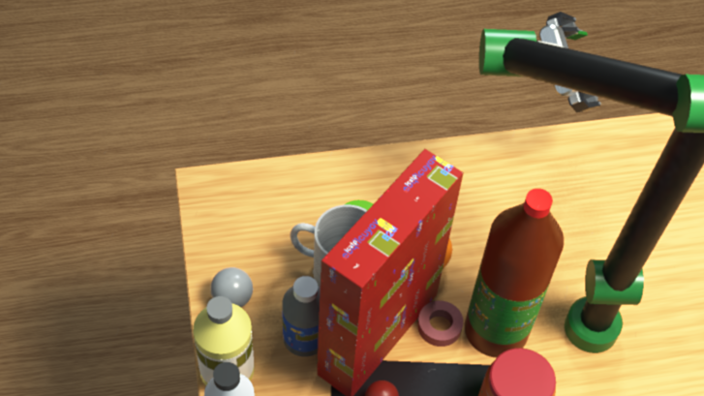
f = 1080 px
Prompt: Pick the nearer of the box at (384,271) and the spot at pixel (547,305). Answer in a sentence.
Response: In this photo, of the box at (384,271) and the spot at pixel (547,305), the one closer to the camera is the box at (384,271).

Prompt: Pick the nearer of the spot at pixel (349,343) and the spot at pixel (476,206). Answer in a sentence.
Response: In this photo, of the spot at pixel (349,343) and the spot at pixel (476,206), the one closer to the camera is the spot at pixel (349,343).

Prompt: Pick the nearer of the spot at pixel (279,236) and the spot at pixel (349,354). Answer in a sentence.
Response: In this photo, of the spot at pixel (279,236) and the spot at pixel (349,354), the one closer to the camera is the spot at pixel (349,354).

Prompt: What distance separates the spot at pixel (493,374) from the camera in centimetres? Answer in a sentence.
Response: In this image, the depth of the spot at pixel (493,374) is roughly 129 cm.

